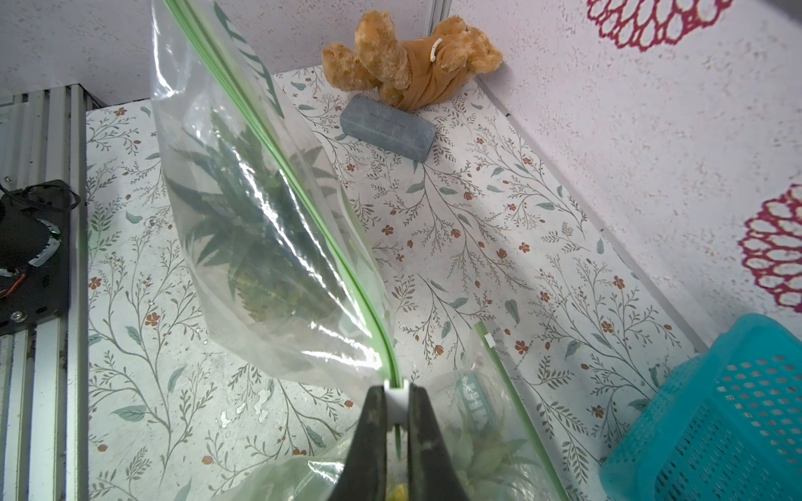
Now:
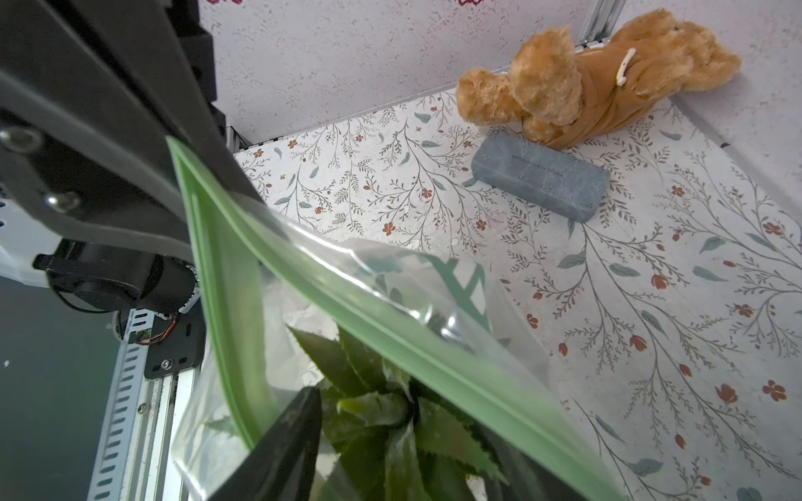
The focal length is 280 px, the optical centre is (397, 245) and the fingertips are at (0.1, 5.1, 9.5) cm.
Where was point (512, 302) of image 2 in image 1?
[374, 219]
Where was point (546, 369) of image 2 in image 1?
[398, 258]
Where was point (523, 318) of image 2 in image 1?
[383, 228]
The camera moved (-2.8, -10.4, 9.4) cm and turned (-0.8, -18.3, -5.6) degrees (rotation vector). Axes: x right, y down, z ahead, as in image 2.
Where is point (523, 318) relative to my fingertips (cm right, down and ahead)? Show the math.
Match in image 1: (383, 228)
Lens distortion: small, but non-square pixels can throw off triangulation
Estimated depth ~ 31.6 cm
Right of the camera ~ 14.2 cm
Down from the camera ~ 7.7 cm
From the fingertips = (right, down, depth) - fingertips = (14.2, 7.7, 31.6) - (0.1, 5.1, 9.5) = (14.1, 2.6, 22.1) cm
If I closed now, would that point be between the fingertips? no
